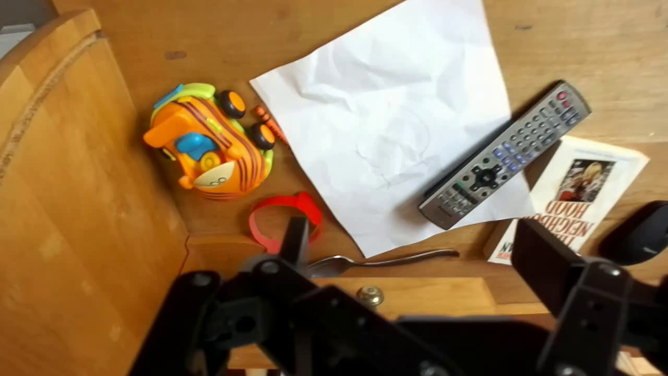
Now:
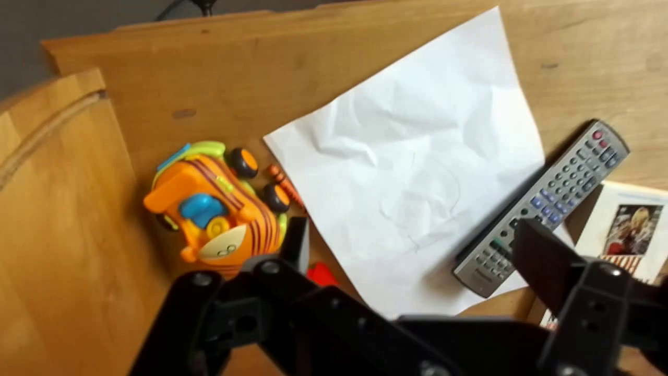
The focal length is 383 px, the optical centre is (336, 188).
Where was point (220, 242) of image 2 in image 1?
[212, 175]
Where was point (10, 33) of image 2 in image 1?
out of view
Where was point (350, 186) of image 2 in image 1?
[329, 129]
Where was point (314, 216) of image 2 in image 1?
[297, 153]
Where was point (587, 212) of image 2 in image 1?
[544, 164]
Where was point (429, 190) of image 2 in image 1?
[401, 136]
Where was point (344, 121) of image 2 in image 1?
[324, 70]
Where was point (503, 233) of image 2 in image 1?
[465, 177]
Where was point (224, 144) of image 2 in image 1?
[213, 87]
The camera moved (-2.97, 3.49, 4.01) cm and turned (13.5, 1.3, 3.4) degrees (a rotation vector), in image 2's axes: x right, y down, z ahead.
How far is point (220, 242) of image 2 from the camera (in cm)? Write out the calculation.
Match in image 1: (212, 175)
Lens distortion: small
With the camera's turn undone = (212, 175) rotated by (-13.5, -1.3, -3.4) degrees = (202, 274)
Parallax in y = 274 - 242 = 32 px
Pixels from centre = 274 - 188 = 86 px
Depth = (focal length * move down - pixels from centre * move ahead) / parallax = (383 * 3.49 - 86 * 4.01) / 32 = (1336.67 - 344.86) / 32 = 991.81 / 32 = 31.0 cm
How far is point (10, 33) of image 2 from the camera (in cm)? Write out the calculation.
Match in image 1: out of view, so can't triangulate
Estimated depth: about 96.2 cm
